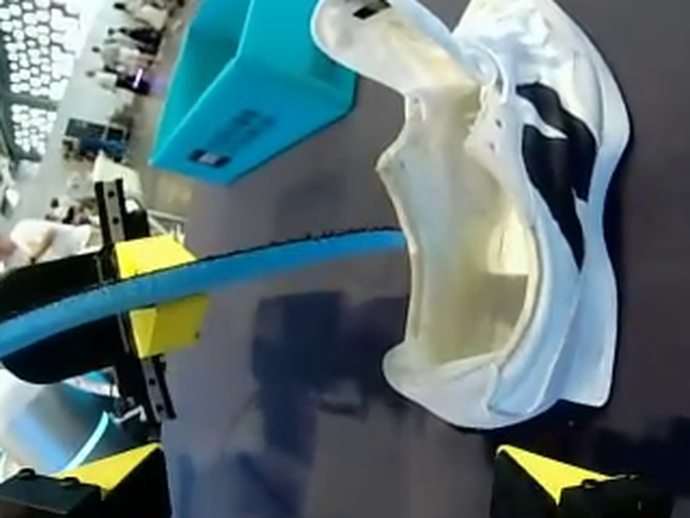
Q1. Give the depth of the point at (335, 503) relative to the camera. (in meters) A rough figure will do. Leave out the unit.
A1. 0.38

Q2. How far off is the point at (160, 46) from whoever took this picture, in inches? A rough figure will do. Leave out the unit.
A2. 238

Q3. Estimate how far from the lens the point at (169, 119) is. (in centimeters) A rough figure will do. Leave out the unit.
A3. 71

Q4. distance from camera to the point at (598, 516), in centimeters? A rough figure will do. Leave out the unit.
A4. 6

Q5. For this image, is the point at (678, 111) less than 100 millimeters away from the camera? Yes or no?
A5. No

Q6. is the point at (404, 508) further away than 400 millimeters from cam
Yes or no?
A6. No

